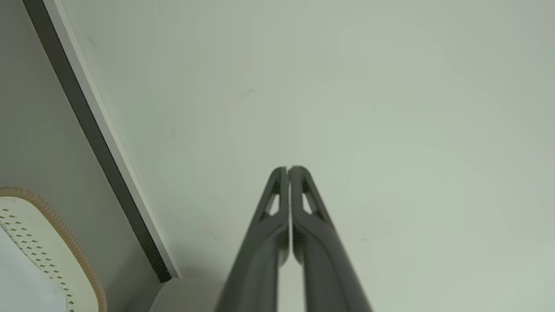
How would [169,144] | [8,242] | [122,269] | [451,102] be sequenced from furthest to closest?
[122,269]
[169,144]
[451,102]
[8,242]

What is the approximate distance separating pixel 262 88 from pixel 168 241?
1.698ft

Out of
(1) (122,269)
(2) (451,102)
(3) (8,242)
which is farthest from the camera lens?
(1) (122,269)

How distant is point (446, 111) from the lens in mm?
571

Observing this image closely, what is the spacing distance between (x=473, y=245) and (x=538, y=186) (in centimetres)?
20.7

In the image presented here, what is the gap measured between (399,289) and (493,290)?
0.26m

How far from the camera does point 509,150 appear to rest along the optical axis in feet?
1.97

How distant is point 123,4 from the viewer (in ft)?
1.70

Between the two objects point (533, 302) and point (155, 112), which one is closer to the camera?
point (155, 112)

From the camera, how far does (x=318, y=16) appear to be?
50.4 cm

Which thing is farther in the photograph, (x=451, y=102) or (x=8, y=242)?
(x=451, y=102)

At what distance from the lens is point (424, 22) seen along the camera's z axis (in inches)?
19.52

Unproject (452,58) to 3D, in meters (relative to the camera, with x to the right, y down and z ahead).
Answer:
(0.314, -0.175, 0.522)

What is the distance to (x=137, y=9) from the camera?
52.1 cm

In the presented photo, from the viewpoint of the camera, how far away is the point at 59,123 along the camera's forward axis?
23.42 inches

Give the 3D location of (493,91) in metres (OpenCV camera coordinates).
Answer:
(0.407, -0.122, 0.543)

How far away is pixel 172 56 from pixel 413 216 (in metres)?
0.64

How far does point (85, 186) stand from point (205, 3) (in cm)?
46.7

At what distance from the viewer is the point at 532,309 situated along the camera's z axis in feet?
2.74

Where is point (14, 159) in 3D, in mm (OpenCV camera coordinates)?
(-450, 6, 502)

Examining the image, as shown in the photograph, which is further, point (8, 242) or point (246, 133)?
point (246, 133)

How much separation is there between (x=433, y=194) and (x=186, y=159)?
567 millimetres

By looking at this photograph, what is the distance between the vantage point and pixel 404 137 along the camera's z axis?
23.87 inches
